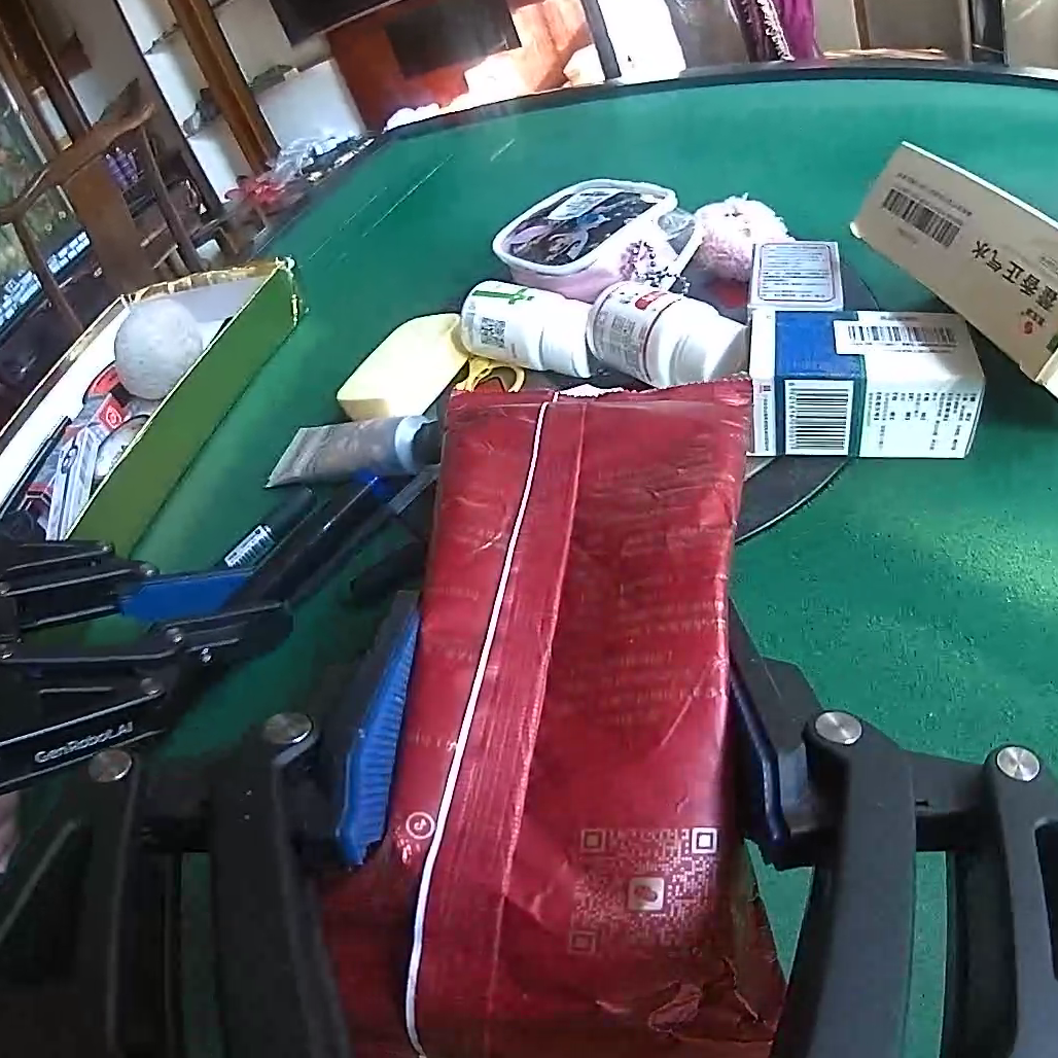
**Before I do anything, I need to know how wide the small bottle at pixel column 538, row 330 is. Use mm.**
32 mm

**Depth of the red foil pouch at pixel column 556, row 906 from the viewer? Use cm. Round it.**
7 cm

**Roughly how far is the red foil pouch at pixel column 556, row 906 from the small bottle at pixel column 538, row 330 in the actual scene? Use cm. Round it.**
21 cm

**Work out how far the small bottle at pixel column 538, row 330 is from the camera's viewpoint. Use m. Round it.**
0.25 m

